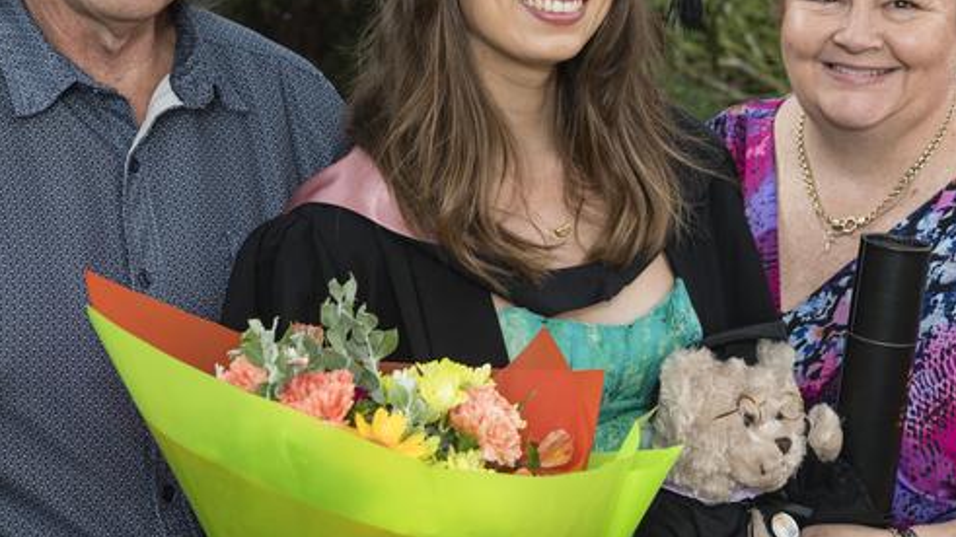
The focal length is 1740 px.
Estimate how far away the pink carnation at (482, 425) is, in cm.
195.9
